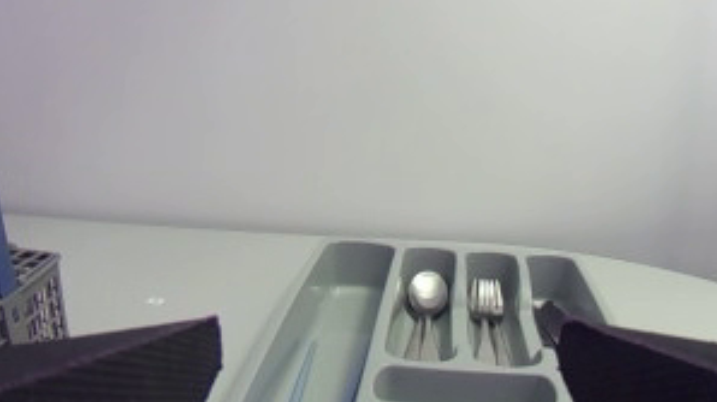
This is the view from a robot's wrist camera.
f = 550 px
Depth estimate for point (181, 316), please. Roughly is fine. 21 in
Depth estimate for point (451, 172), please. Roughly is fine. 31 in
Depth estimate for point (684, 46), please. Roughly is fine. 29 in
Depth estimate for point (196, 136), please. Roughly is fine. 31 in
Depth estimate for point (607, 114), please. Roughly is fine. 30 in
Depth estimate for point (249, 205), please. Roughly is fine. 32 in
